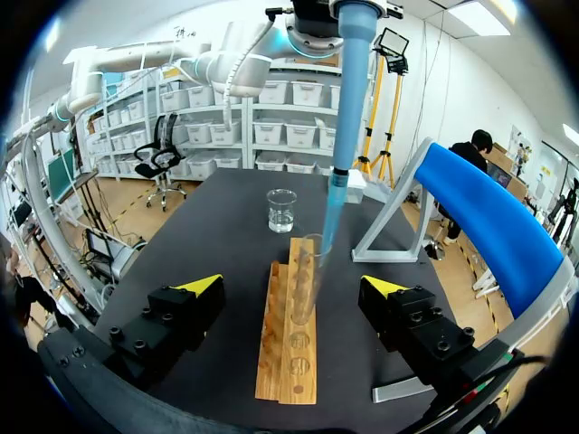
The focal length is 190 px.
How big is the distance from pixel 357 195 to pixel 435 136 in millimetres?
2445

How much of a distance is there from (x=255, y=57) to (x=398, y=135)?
7.740ft

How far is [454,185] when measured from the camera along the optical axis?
0.564 ft

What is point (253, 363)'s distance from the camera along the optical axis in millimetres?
199

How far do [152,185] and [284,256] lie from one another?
2629mm

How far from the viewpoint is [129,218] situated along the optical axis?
152.3 cm

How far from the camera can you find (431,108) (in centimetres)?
174.2

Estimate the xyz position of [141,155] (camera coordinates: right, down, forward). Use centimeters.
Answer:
(-203.2, -73.7, 187.9)

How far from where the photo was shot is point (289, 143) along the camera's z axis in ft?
5.806

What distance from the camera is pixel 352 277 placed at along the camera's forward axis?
343mm

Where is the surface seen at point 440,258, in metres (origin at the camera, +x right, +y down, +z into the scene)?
(1.388, 0.446, 1.372)

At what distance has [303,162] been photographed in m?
2.139

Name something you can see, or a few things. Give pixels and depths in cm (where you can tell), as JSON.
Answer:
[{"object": "blue-topped stand", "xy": [493, 217]}, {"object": "pipette", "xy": [346, 108], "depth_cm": 7.3}, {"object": "glass test tube", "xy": [306, 276]}]

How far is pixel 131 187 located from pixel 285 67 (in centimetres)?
260.9

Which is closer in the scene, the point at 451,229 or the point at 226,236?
the point at 226,236

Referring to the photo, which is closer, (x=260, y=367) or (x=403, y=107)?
(x=260, y=367)

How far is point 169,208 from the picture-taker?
1723 millimetres
